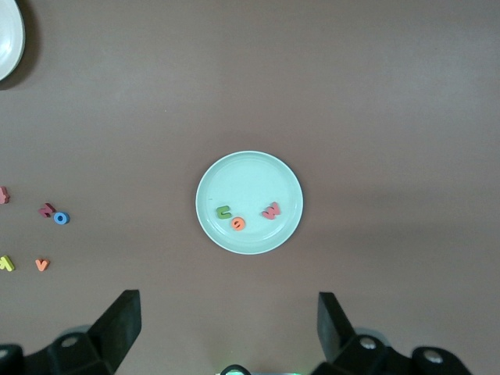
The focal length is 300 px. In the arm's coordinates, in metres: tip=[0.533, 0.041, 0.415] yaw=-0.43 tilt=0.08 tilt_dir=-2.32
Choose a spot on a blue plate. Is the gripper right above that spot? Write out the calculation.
Blue plate: pixel (245, 181)
Spot straight below the gripper: (249, 179)
Error right in the image ≈ -0.006 m
Error up in the image ≈ -0.005 m
Image right, in the arm's axes = (cos(yaw), sin(yaw)) = (cos(-0.43), sin(-0.43)) = (0.909, -0.417)
Image up, in the arm's axes = (-sin(yaw), cos(yaw)) = (0.417, 0.909)
Move = error right × image right + error up × image up = -0.006 × (0.909, -0.417) + (-0.005) × (0.417, 0.909) = (-0.008, -0.002) m
Goal = tip + move = (0.533, 0.041) + (-0.008, -0.002) = (0.525, 0.039) m
Length of the move = √((-0.008)² + (-0.002)²) = 0.008 m
Lined up (within 0.02 m)? 0.008 < 0.02, so yes
